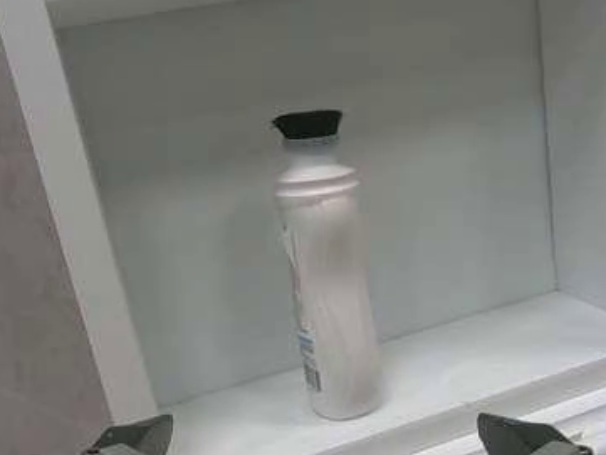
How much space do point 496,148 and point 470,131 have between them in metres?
0.020

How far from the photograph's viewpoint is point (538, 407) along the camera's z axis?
0.325 meters

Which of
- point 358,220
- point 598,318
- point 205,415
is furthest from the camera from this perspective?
point 598,318

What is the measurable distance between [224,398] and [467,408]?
0.437ft

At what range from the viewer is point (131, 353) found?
0.853ft

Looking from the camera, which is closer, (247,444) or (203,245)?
(247,444)

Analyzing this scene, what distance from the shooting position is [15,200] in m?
0.333

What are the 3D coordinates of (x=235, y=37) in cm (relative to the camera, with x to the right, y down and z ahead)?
(-3.5, -9.7, 34.4)

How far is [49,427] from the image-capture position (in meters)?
0.356

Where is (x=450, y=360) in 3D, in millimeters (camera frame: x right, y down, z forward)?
(82, 74, 361)

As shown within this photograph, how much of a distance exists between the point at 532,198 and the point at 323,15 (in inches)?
6.81

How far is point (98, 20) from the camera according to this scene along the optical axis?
0.313 meters

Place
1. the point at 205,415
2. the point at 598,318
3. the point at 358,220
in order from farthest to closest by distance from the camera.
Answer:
1. the point at 598,318
2. the point at 205,415
3. the point at 358,220

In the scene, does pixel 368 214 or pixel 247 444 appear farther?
pixel 368 214

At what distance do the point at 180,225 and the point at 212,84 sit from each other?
0.248ft

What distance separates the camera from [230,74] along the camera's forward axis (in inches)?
13.64

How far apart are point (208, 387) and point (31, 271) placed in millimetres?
117

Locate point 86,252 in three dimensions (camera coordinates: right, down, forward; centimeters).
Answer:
(-8.2, 1.0, 24.7)

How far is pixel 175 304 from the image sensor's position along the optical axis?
358 millimetres

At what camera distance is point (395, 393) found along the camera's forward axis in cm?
33.5

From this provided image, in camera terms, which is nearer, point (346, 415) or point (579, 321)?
point (346, 415)

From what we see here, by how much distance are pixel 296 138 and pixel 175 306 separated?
0.124 meters

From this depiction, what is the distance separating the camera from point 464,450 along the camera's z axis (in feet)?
1.011
